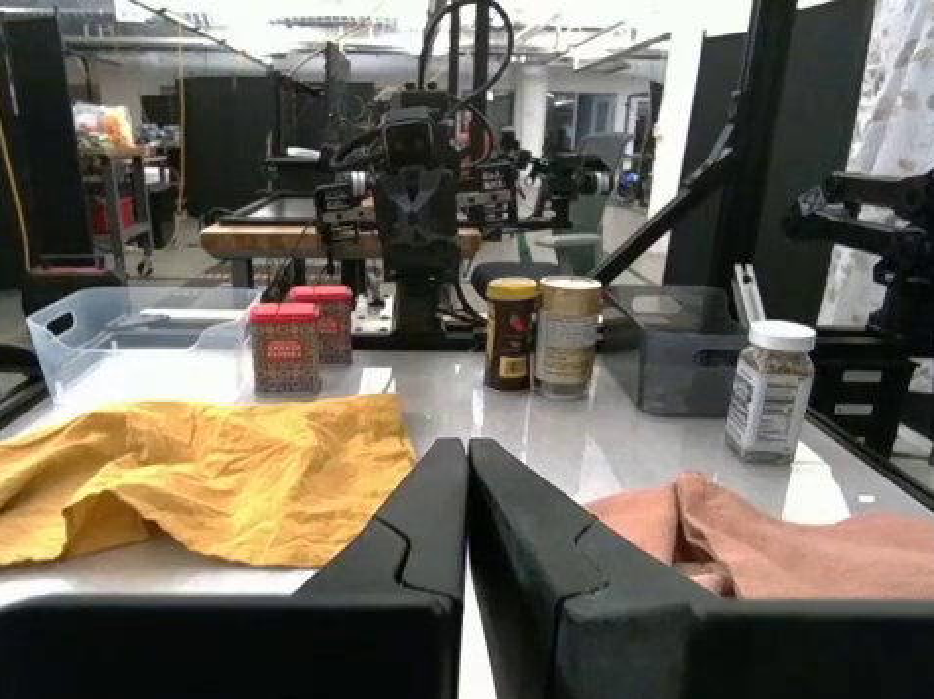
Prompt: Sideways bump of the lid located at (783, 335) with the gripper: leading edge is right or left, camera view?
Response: right

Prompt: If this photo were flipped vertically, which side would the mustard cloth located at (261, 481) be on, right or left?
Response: left

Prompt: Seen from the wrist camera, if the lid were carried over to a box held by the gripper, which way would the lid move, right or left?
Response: left

